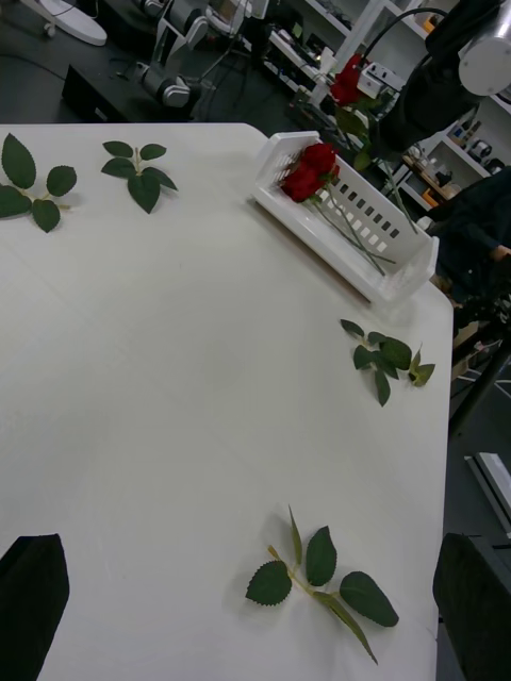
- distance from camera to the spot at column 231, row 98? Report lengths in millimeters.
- 3842 millimeters
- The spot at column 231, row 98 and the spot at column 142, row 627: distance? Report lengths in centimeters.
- 433.2 centimeters
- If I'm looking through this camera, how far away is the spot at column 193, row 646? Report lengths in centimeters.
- 27.0 centimeters
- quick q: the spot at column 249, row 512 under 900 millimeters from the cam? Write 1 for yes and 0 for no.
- 1
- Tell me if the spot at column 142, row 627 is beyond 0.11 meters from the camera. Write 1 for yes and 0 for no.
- 1
